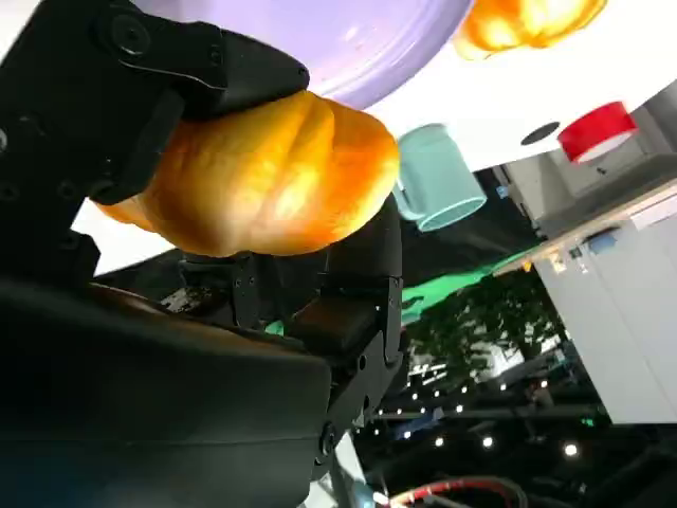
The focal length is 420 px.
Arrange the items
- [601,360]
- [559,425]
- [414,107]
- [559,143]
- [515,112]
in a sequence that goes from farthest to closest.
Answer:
1. [559,425]
2. [601,360]
3. [559,143]
4. [515,112]
5. [414,107]

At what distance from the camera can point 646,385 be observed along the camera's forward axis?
224.0 centimetres

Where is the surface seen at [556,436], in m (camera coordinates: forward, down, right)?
(3.605, 1.569, 1.915)

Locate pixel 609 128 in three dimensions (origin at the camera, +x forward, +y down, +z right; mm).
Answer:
(571, -181, 377)

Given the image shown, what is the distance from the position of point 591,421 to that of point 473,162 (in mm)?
3683

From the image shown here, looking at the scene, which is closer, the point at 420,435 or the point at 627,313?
the point at 627,313

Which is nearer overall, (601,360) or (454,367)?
(601,360)

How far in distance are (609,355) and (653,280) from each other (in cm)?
57.2

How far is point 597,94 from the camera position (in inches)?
20.83

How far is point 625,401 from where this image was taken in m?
2.389

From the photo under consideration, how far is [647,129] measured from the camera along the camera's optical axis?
1721 millimetres

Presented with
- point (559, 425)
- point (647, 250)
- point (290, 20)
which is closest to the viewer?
point (290, 20)

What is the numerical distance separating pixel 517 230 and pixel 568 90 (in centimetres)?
63.8

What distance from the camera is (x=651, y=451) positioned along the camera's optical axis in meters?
2.898

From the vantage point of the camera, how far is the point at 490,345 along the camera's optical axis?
11.643ft

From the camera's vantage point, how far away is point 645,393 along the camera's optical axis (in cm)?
226.2

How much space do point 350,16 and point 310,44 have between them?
0.096ft

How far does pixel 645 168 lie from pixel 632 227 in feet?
1.251

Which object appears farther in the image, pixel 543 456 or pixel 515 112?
pixel 543 456

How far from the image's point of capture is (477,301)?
11.659 feet

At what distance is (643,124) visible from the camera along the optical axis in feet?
5.680

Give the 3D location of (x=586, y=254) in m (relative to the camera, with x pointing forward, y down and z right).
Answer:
(2.295, -0.021, 1.382)

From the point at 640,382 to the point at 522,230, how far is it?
1850 mm
